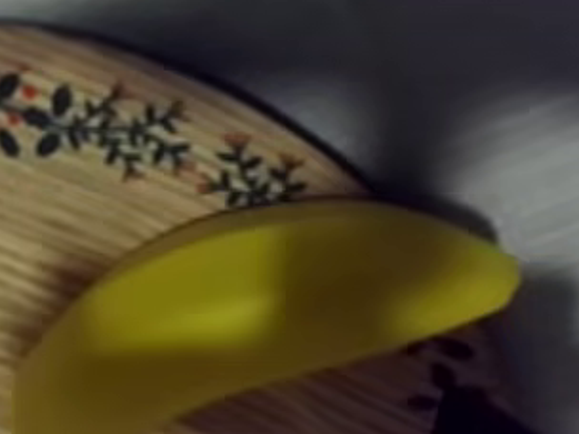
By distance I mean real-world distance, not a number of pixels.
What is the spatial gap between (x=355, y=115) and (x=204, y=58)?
0.032 metres

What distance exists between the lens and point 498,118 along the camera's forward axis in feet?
0.479

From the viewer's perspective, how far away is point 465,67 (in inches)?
5.60

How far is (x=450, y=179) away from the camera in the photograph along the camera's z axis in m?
0.153

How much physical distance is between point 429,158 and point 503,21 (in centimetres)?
3.2

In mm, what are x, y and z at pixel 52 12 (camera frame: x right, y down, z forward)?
(-48, -42, 142)

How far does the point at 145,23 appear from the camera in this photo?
142 mm

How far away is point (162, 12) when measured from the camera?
141 millimetres

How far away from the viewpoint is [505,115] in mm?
145

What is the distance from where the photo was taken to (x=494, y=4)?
0.447 ft

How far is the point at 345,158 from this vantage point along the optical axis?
0.501ft

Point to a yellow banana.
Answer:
[259, 324]

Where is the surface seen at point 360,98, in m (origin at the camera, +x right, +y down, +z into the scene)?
(0.015, -0.024, 0.147)

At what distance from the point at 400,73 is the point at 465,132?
1.8cm
